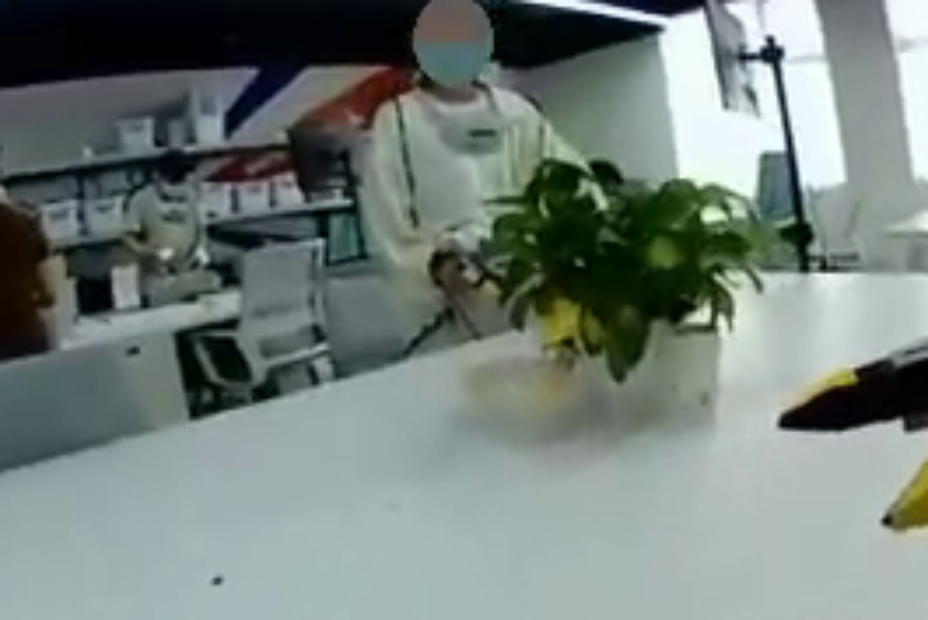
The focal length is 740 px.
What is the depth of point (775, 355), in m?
1.101
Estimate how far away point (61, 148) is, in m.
5.198
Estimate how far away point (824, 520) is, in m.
0.546
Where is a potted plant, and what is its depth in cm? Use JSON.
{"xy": [625, 274], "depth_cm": 84.6}
